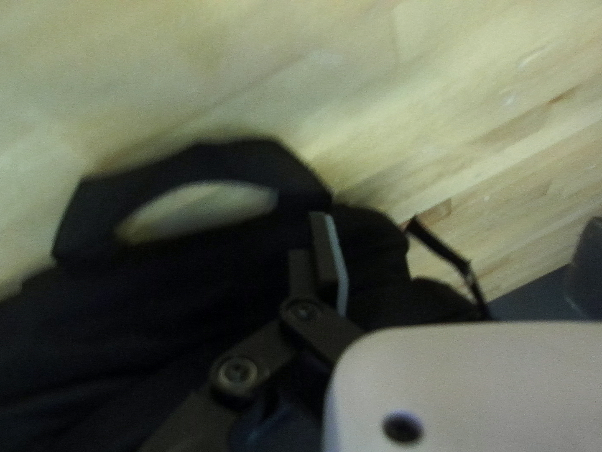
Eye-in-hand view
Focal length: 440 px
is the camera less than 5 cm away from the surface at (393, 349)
Nope
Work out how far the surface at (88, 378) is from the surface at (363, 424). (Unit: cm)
14.3 cm
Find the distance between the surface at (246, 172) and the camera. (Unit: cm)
17.0 cm
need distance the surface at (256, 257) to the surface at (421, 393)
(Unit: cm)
12.7 cm
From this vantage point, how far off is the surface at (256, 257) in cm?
19.6 cm
